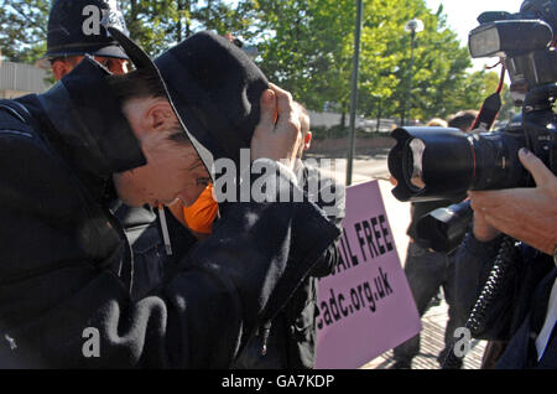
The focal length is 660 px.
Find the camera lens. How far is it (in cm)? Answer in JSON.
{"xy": [453, 162], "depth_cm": 87.3}
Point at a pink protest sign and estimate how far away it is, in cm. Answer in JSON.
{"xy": [363, 288], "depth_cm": 165.5}
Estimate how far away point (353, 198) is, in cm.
174.0
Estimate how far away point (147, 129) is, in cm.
78.3
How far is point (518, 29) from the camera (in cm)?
91.1
